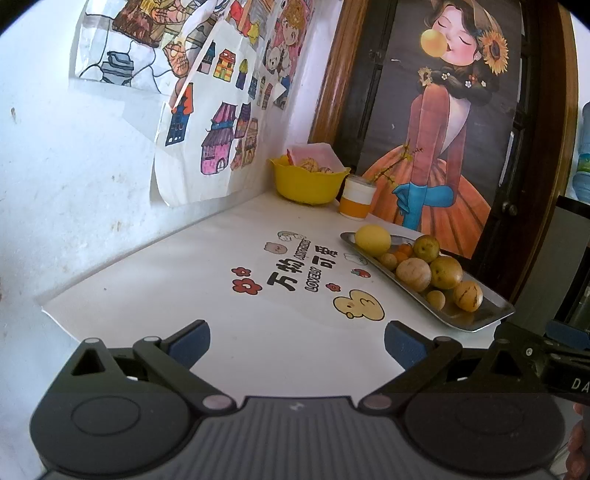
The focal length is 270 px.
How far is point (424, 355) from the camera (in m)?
0.093
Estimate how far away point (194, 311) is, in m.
0.215
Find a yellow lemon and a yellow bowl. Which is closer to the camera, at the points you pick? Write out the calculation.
Yellow lemon: pixel (373, 239), depth ≈ 43.1 cm
Yellow bowl: pixel (299, 185), depth ≈ 64.1 cm
Comparison: 43.1 < 64.1
Closer to the camera: yellow lemon
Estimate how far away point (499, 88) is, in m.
0.727
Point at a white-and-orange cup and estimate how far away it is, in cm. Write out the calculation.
Pixel: (359, 190)
Opposite edges: (343, 193), (371, 202)
Size in pixels = √((371 - 343)² + (202 - 193)²) = 29 px
Real size ≈ 7.6 cm
Depth = focal length · real size / size in pixels = 270 · 7.6 / 29 = 70.8 cm
